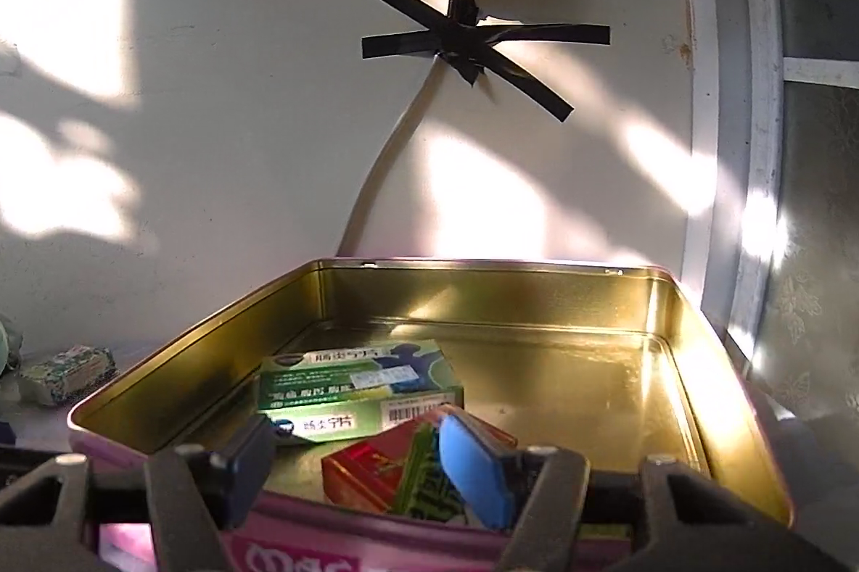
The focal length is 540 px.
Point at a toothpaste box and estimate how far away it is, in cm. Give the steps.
Position in the image: (357, 391)
Opposite edges: (256, 403), (458, 381)
Apparent size = sqrt((458 - 256)^2 + (403 - 381)^2) = 203 px
Actual size ≈ 12.1 cm
Distance from the camera = focal length * actual size / apparent size = 540 * 12.1 / 203 = 32.2 cm
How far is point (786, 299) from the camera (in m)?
0.41
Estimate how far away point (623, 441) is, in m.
0.29
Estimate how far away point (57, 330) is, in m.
0.49
